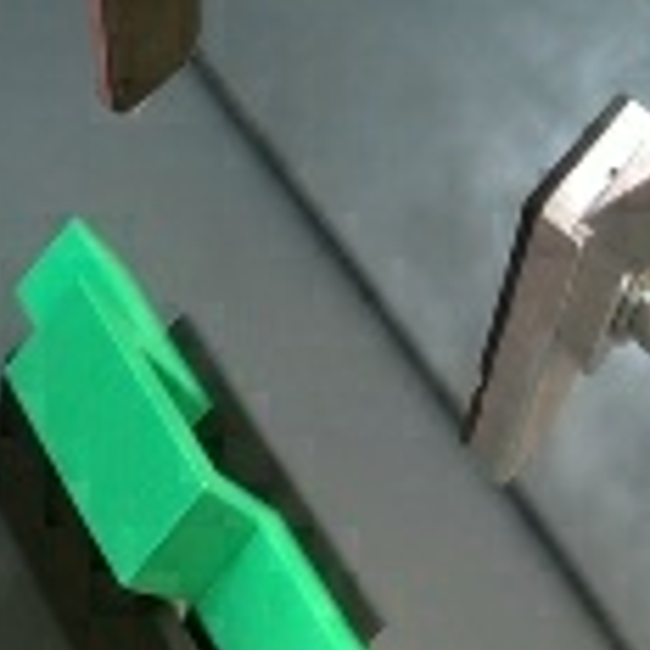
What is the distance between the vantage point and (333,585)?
0.312m

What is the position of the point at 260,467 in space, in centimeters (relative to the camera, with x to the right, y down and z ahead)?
(-2.4, 4.0, 32.6)

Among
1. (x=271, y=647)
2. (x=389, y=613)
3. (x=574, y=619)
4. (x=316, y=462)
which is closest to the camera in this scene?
(x=271, y=647)

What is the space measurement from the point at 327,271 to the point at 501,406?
0.357 meters

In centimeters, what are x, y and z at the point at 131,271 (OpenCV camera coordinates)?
(-9.0, -1.8, 40.3)

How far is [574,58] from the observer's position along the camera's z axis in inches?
19.35

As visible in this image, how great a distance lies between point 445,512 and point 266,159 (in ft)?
0.625

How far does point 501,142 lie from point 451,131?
27 millimetres

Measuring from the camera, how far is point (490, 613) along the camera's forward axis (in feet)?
1.291

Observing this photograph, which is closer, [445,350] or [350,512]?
[350,512]

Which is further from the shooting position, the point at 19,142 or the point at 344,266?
the point at 344,266

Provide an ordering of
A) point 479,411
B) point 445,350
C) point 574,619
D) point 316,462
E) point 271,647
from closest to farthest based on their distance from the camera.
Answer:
point 479,411, point 271,647, point 316,462, point 574,619, point 445,350

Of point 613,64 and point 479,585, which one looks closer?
point 479,585

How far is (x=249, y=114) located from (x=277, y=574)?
289 mm

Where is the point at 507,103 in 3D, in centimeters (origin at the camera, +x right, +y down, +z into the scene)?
(9.8, -8.9, 49.1)

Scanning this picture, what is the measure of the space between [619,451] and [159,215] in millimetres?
242

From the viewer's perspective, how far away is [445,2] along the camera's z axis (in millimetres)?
510

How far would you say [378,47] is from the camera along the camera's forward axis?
510 millimetres

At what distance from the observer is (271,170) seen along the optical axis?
1.667 feet

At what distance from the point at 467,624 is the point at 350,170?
20.3cm

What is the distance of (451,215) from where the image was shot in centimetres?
48.0

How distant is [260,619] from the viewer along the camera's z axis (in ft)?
0.881

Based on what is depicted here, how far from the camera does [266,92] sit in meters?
0.516
